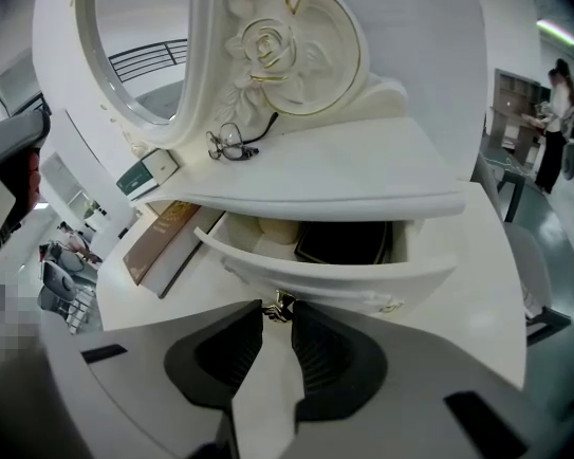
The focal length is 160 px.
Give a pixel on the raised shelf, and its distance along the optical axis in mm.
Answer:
(368,186), 77 mm

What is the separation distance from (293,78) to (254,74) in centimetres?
4.8

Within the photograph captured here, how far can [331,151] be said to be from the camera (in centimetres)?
11.6

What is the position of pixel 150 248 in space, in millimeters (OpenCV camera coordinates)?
(-221, 33, 211)

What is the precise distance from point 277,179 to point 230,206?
0.134ft

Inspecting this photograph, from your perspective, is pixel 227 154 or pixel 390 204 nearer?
pixel 390 204

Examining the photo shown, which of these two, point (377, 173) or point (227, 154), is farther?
point (227, 154)

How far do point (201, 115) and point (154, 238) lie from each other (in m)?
0.22

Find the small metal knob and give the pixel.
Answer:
(281, 306)

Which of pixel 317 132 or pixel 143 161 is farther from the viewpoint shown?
pixel 143 161

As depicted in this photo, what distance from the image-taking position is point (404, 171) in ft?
0.24

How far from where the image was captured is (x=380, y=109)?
0.411 ft

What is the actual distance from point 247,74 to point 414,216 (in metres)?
0.22

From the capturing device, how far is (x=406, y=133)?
0.325 feet

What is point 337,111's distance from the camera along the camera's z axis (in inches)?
5.70

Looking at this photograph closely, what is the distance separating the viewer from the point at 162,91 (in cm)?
21.4

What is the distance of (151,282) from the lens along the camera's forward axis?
0.610 feet

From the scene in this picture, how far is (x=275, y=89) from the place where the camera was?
145 millimetres

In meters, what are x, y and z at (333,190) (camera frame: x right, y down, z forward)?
(0.025, -0.021, 0.084)
